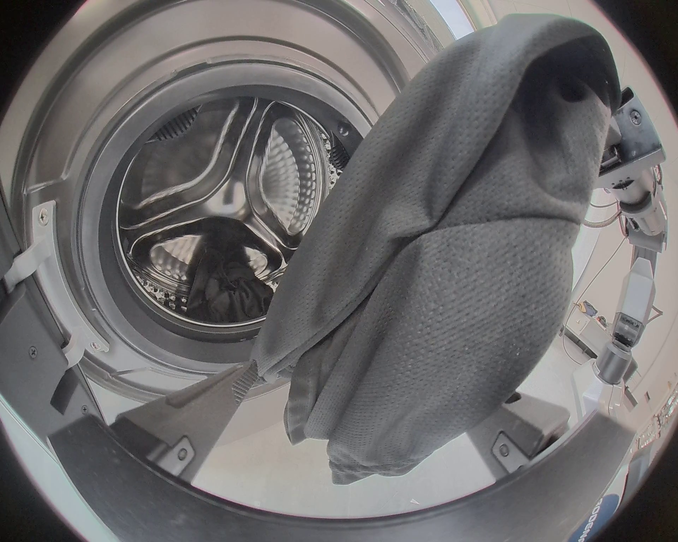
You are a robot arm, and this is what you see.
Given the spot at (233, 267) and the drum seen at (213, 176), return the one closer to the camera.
the drum seen at (213, 176)

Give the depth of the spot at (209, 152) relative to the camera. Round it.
roughly 27cm

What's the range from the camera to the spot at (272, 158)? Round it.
roughly 36cm

